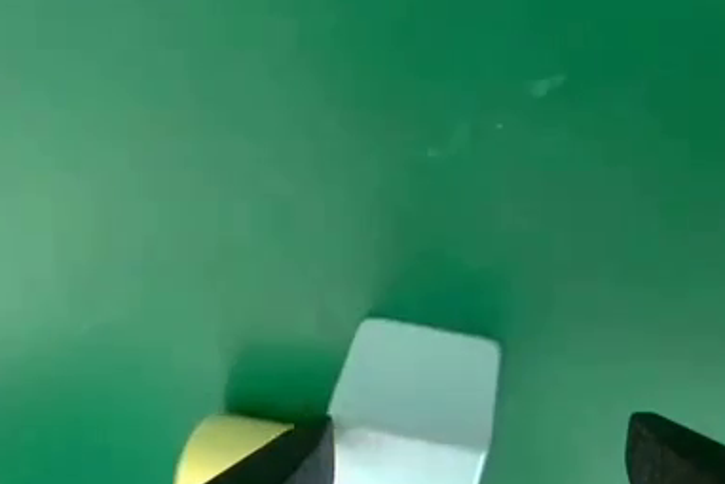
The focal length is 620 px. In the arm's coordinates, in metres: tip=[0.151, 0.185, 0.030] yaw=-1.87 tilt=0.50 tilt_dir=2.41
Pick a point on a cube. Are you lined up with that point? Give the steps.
Cube: at (412, 426)
Where the gripper would land: (505, 301)
Offset right in the picture ≈ -0.013 m
Offset up in the picture ≈ -0.003 m
Picture right, in the arm's axes = (cos(yaw), sin(yaw)) = (cos(-1.87), sin(-1.87)) = (-0.295, -0.956)
Picture up, in the arm's axes = (-sin(yaw), cos(yaw)) = (0.956, -0.295)
Move = offset right * picture right + offset up * picture up = -0.013 * (-0.295, -0.956) + (-0.003) * (0.956, -0.295) = (0.001, 0.013) m
Goal = tip + move = (0.151, 0.185) + (0.001, 0.013) = (0.152, 0.198) m
Distance to move = sqrt(0.001^2 + 0.013^2) = 0.013 m
Lined up (within 0.02 m)? 0.013 < 0.02, so yes
